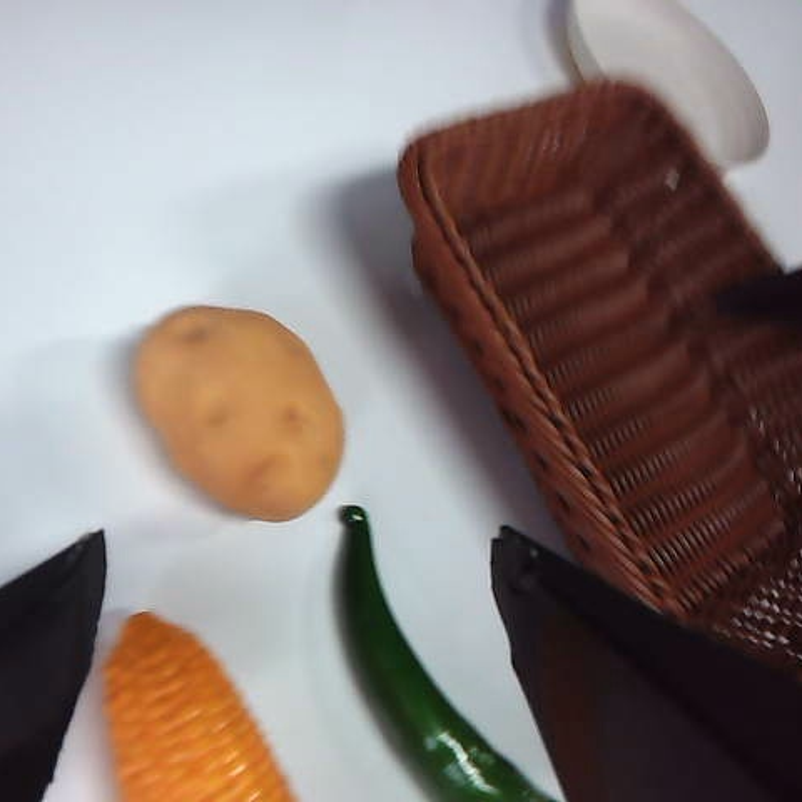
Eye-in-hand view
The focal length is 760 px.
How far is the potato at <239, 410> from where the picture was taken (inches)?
It's roughly 10.3 in from the lens.
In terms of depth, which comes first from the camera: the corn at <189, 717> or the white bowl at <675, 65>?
the corn
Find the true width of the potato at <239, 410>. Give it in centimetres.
6.9 cm
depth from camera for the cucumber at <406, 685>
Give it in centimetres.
28.6 cm from the camera.
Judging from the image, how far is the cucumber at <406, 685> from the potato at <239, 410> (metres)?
They're about 0.123 m apart.
